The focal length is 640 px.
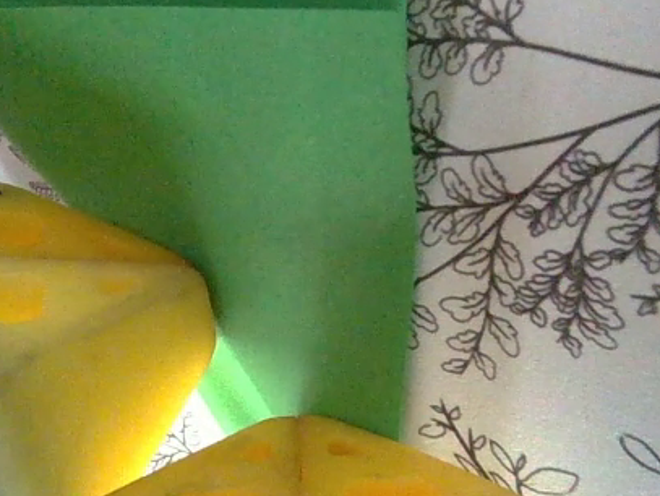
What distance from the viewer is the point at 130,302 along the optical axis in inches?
3.10

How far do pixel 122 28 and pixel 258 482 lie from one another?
0.06m

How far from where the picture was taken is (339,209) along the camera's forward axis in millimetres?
74

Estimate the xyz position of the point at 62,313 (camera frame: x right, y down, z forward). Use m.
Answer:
(-0.031, 0.008, 0.072)

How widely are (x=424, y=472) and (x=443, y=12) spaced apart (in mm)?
50

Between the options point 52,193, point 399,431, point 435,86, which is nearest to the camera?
point 435,86

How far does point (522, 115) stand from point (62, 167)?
2.77 inches

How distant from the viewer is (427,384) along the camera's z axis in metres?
0.08

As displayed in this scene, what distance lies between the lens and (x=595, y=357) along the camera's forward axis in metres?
0.07

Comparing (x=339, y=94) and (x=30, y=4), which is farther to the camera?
(x=30, y=4)

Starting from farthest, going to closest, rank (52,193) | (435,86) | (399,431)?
(52,193)
(399,431)
(435,86)

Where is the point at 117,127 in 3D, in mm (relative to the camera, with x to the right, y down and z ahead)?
(-29, -17, 85)

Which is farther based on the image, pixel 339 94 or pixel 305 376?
pixel 305 376

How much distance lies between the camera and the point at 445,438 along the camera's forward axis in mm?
81

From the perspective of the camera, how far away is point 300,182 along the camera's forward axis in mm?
75

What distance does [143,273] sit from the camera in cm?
8.5

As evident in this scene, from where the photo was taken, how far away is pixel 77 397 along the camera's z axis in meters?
0.07

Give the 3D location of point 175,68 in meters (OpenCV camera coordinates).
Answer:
(-0.019, -0.022, 0.076)

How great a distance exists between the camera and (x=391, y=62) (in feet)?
0.21

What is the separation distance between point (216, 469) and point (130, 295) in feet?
0.08

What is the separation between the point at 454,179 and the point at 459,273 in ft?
0.04

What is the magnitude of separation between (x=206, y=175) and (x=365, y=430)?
4.0 cm

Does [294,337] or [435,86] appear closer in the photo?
[435,86]
